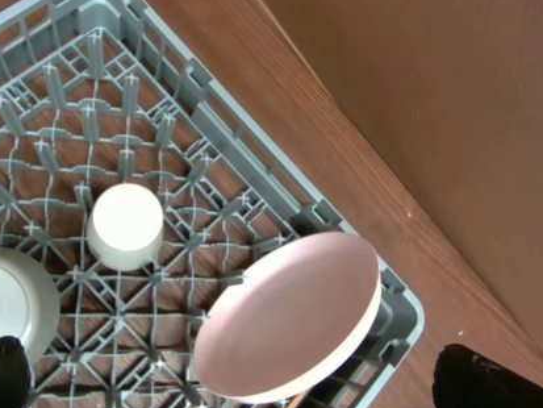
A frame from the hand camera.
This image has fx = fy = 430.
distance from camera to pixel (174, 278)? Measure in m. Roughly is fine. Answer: 0.45 meters
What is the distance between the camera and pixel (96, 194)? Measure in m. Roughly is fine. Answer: 0.44 meters
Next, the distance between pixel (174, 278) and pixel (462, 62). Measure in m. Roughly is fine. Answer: 0.37 meters
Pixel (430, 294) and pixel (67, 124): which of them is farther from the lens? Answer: Pixel (430, 294)
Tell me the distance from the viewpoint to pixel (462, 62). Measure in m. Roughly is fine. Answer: 0.44 meters
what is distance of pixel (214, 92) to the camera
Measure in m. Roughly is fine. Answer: 0.42 meters
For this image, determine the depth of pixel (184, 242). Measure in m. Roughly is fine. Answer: 0.46 meters
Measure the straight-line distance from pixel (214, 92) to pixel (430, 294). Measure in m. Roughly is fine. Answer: 0.38 meters
